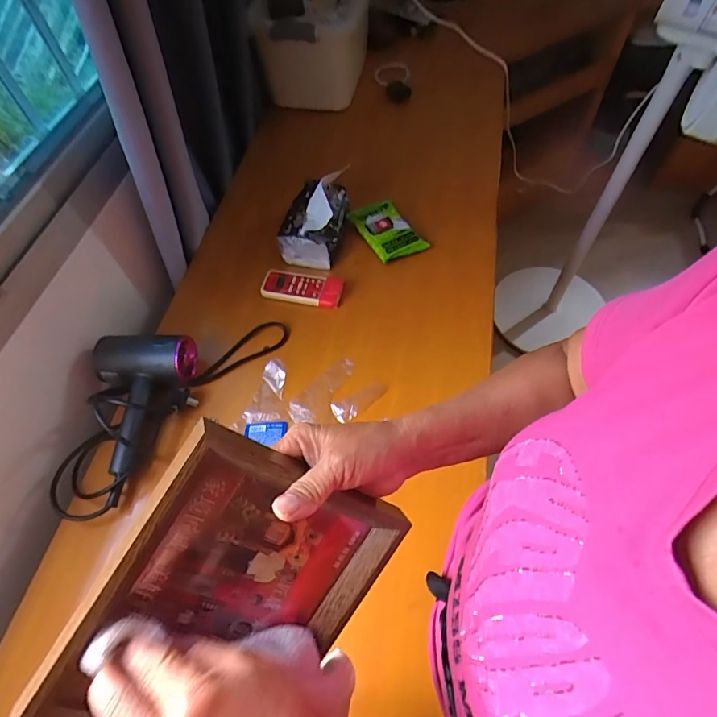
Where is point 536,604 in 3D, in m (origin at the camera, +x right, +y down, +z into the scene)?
(0.097, 0.133, 0.247)

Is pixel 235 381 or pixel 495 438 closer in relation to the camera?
pixel 495 438

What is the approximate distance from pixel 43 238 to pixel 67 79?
0.380m

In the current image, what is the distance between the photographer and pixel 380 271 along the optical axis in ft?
2.594

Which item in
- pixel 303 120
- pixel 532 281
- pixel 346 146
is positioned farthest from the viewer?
pixel 532 281

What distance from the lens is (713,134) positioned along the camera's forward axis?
0.736m

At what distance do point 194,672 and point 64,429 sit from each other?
50.6 cm

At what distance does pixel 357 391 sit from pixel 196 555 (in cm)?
39.4

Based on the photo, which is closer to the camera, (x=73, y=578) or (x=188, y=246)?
(x=73, y=578)

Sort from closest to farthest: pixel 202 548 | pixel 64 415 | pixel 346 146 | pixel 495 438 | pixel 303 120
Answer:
1. pixel 202 548
2. pixel 495 438
3. pixel 64 415
4. pixel 303 120
5. pixel 346 146

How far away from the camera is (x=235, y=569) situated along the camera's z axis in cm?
32.0

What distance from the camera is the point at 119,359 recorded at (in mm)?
653

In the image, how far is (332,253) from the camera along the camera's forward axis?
2.591ft

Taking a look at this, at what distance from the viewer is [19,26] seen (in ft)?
2.375

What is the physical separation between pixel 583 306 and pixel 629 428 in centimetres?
139.3

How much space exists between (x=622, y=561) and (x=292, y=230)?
0.669 metres

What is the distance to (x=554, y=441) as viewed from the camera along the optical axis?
0.278 m

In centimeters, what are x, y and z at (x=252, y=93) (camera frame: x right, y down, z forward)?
(-22.3, -55.8, 96.2)

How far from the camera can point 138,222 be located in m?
0.706

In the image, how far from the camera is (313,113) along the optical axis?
3.392 feet

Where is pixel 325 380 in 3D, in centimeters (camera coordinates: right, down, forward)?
(-4.9, 3.3, 68.8)

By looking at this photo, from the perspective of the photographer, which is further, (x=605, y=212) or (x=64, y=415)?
(x=605, y=212)

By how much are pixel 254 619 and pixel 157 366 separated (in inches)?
16.39
